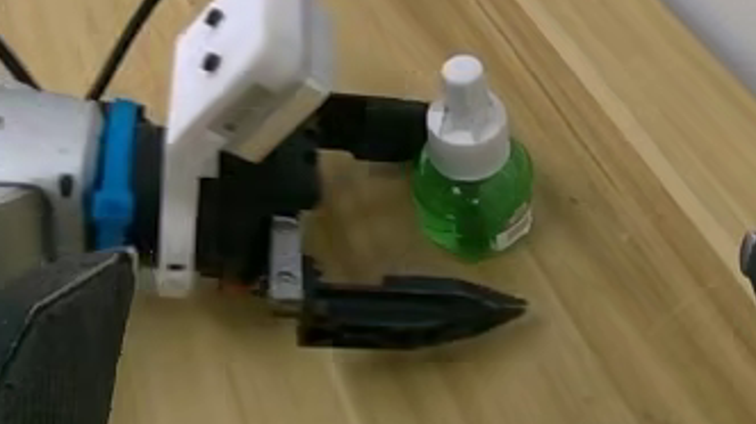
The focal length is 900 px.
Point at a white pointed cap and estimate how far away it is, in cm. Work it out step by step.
Location: (467, 147)
Edges: (429, 118), (506, 118)
Span in the image = 506 − 429 = 77 px
Actual span ≈ 2.5 cm
Distance = focal length × actual span ÷ span in the image = 900 × 2.5 ÷ 77 = 29.2 cm
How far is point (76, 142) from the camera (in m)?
0.263
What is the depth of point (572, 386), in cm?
27.6
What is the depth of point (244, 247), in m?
0.269
